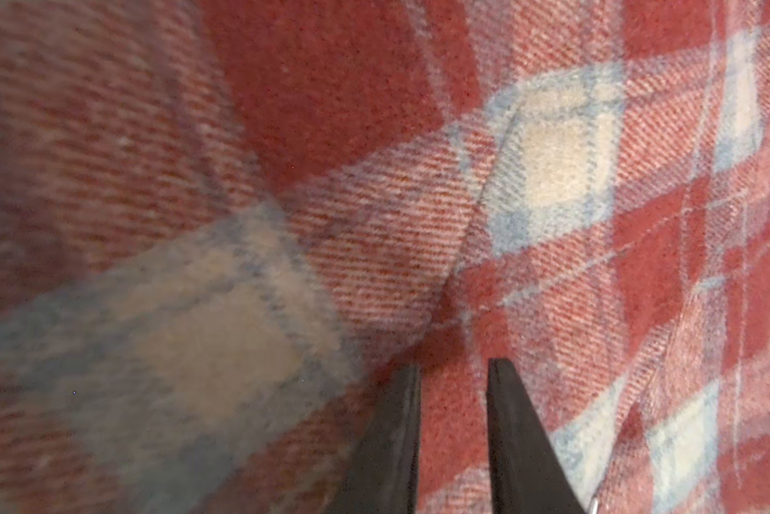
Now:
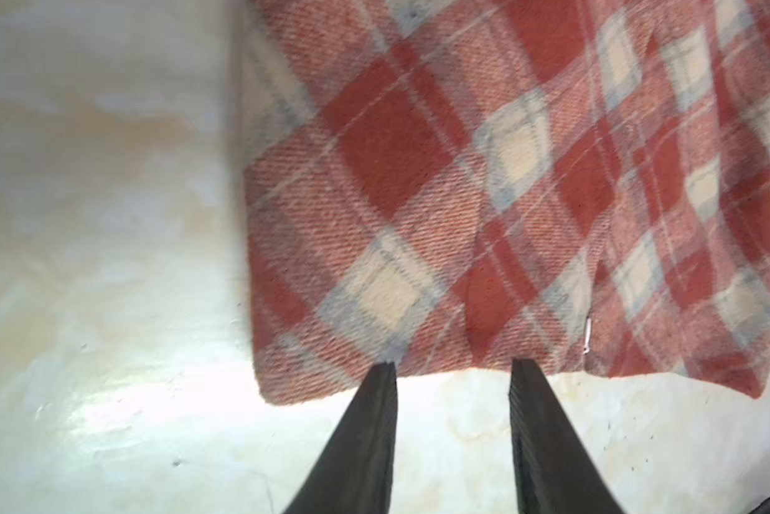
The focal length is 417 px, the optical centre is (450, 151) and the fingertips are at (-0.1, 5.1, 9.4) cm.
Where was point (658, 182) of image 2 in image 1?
[747, 310]
